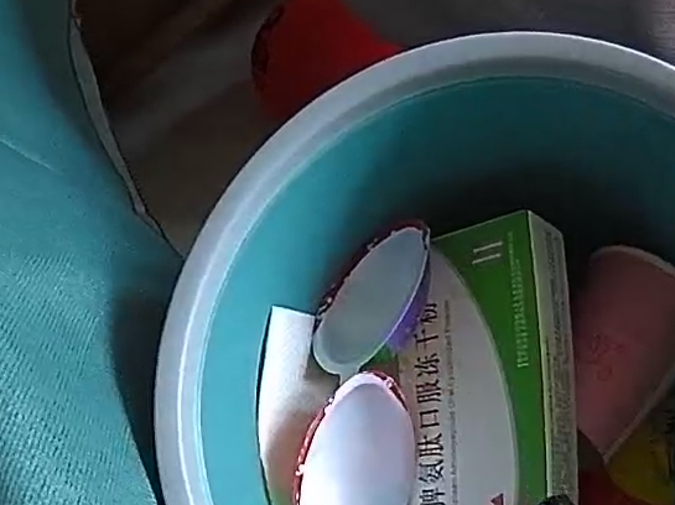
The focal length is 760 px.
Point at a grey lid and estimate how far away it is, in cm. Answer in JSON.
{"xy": [374, 303], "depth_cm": 30.4}
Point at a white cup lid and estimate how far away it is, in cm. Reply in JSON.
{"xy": [362, 458], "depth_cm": 29.5}
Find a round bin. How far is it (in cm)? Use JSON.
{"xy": [517, 56], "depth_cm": 22.8}
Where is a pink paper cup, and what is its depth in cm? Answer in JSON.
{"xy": [634, 334], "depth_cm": 29.3}
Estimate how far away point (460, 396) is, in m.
0.289
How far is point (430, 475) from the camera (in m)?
0.294
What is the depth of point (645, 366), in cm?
29.2
